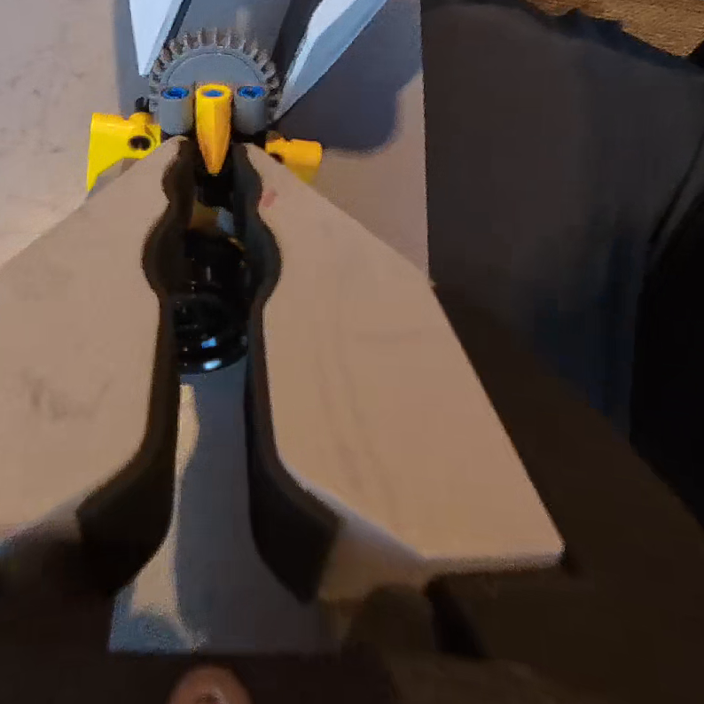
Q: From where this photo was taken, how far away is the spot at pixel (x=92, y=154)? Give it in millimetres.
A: 158
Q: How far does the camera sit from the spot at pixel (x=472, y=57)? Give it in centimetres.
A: 33.9
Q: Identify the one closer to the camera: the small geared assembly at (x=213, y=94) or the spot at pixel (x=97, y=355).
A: spot at pixel (x=97, y=355)
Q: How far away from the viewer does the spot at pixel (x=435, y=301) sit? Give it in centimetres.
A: 9.7
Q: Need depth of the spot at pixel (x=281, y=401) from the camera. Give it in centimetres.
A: 8.1
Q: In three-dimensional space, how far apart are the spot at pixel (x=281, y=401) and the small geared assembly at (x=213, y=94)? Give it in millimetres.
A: 85
